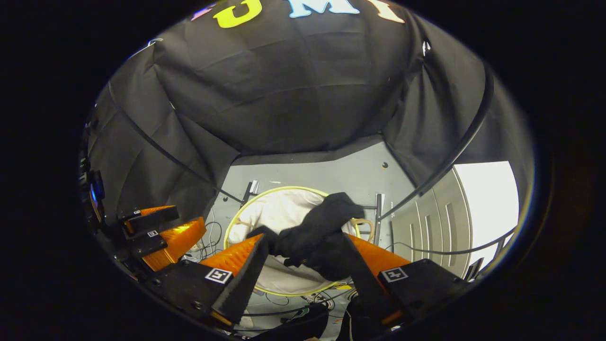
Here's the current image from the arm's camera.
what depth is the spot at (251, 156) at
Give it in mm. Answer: It's about 1161 mm away.
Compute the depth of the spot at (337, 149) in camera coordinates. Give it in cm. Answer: Approximately 100.7 cm.
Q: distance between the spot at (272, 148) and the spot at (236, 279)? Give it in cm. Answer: About 100.8 cm, straight-line.
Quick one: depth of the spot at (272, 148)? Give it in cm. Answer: It's roughly 101.5 cm from the lens.
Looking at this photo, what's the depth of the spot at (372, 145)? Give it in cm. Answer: It's roughly 96.6 cm from the lens.
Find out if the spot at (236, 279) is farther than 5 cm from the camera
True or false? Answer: true
